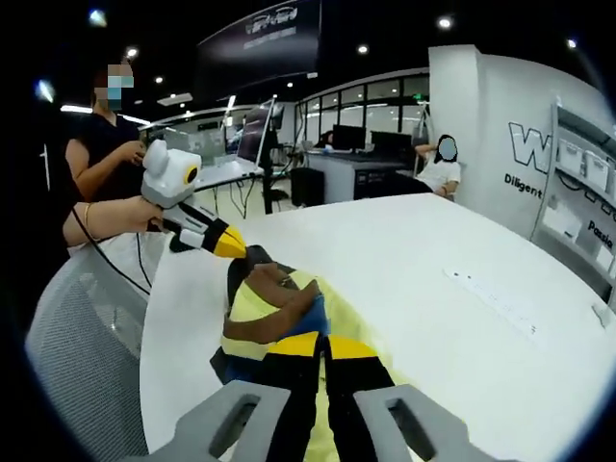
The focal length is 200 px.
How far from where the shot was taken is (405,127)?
296.8 cm

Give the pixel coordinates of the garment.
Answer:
(269, 308)

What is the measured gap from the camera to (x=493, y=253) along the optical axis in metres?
0.43

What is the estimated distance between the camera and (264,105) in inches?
23.08

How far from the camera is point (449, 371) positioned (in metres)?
0.18

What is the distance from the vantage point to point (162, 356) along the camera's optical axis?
186mm

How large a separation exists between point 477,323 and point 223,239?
41.7 centimetres

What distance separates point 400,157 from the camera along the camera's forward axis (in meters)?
2.63

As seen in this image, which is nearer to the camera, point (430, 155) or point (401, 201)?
point (401, 201)

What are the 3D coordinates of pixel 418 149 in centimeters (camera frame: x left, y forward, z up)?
(-109.4, 190.1, 101.1)

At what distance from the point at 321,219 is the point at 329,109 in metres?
5.24

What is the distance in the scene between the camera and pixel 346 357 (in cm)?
8.2

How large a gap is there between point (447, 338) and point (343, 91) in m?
5.31

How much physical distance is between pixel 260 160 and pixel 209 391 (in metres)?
0.62

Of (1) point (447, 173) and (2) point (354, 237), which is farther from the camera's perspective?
(1) point (447, 173)

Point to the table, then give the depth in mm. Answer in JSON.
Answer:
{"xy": [423, 289], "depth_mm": 330}

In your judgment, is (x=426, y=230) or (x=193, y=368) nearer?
(x=193, y=368)

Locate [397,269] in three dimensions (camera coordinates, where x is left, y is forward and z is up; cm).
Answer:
(-15.6, 38.5, -5.9)

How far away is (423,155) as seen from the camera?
190.1cm
